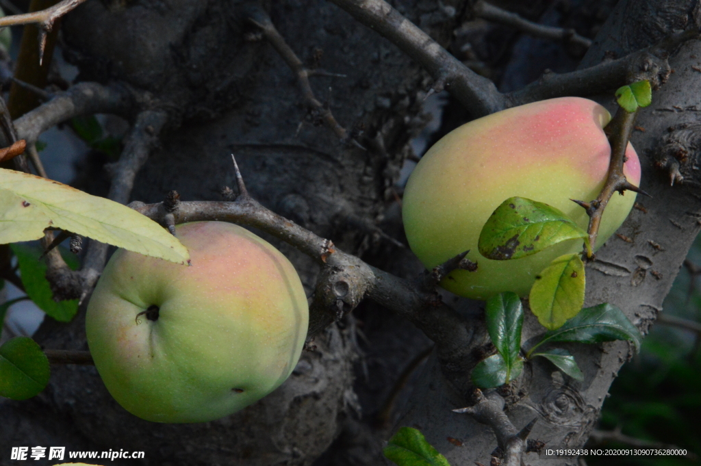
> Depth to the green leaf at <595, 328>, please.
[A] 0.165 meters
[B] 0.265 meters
[B]
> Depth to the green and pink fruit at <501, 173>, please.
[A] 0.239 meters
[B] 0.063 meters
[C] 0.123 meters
[A]
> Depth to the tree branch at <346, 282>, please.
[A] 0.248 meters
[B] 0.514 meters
[A]
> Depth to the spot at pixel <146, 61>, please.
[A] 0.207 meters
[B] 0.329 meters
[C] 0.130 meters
[B]
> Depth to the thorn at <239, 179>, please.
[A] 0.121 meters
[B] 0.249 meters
[B]
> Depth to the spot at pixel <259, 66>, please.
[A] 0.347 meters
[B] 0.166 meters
[A]
